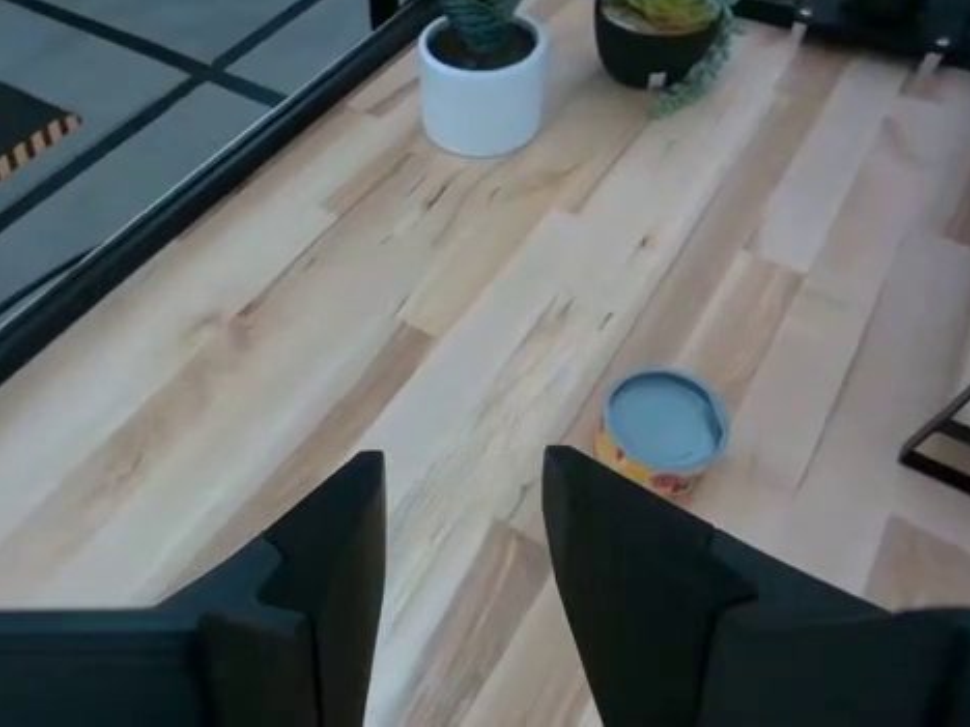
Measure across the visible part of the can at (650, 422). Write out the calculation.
True size ~ 6.1 cm
Opposite edges: (608, 402), (718, 456)
Size in pixels = sqrt((718 - 608)**2 + (456 - 402)**2) = 123 px
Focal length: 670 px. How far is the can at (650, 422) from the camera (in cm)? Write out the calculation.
Distance = focal length * true size / size in pixels = 670 * 6.1 / 123 = 33.2 cm
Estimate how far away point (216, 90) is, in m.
2.192
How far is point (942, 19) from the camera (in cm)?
55.8
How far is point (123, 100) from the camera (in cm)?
219.1
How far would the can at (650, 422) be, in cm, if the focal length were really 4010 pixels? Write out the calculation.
Distance = focal length * true size / size in pixels = 4010 * 6.1 / 123 = 198.9 cm
